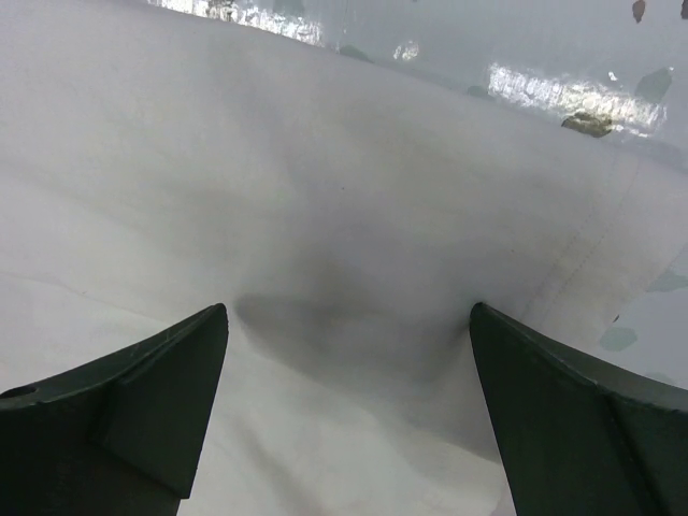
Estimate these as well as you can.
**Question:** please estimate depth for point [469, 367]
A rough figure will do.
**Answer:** 6in

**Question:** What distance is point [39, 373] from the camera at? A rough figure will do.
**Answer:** 8in

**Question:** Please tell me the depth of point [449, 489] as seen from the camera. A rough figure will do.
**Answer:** 7in

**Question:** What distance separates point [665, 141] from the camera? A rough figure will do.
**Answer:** 5in

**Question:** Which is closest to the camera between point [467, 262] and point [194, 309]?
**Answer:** point [467, 262]

